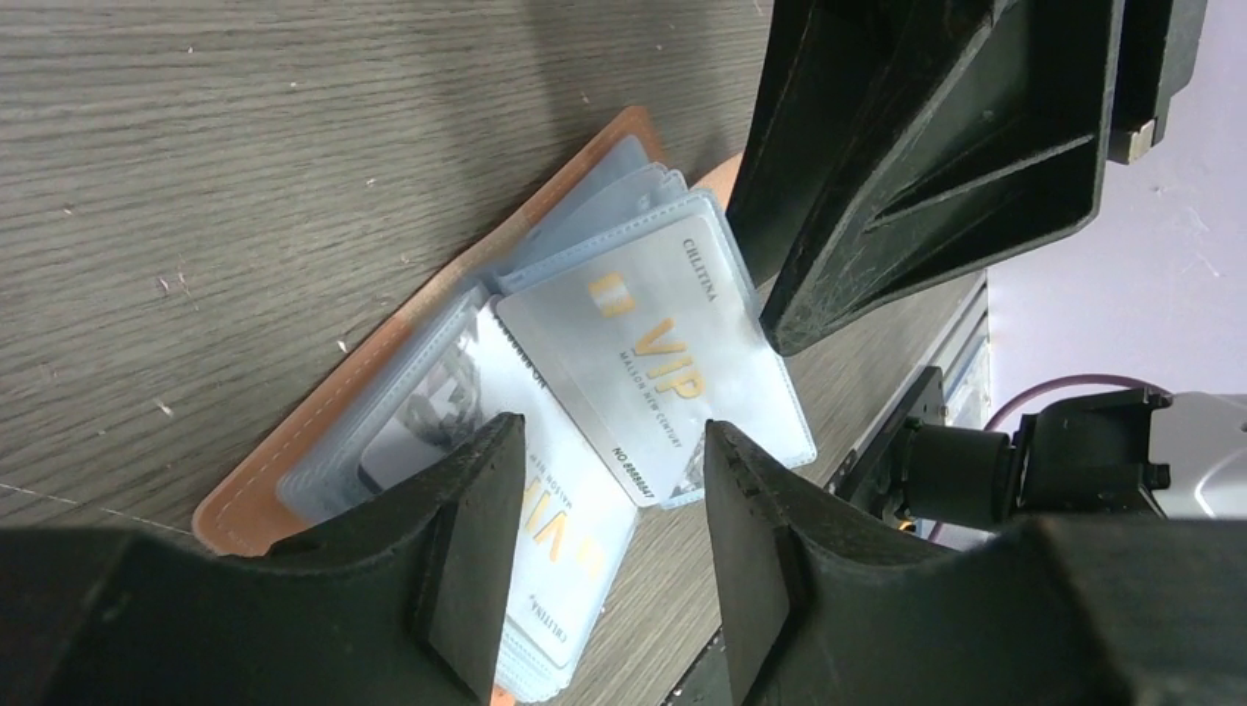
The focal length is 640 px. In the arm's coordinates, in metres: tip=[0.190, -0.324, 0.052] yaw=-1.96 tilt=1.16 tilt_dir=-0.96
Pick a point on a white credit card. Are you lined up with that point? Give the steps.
White credit card: at (634, 330)
Spot straight below the gripper: (544, 426)
Error right in the picture: about 0.009 m
Error up in the picture: about 0.024 m
Picture right, in the arm's axes = (cos(yaw), sin(yaw)) = (cos(-1.96), sin(-1.96)) = (-0.379, -0.925)
Picture up, in the arm's axes = (-sin(yaw), cos(yaw)) = (0.925, -0.379)
Move = error right * picture right + error up * picture up = 0.009 * (-0.379, -0.925) + 0.024 * (0.925, -0.379) = (0.019, -0.017) m
Goal = tip + move = (0.190, -0.324) + (0.019, -0.017) = (0.209, -0.341) m
Distance to move = sqrt(0.019^2 + (-0.017)^2) = 0.025 m
Lined up (within 0.02 m)? 0.025 >= 0.02, so no
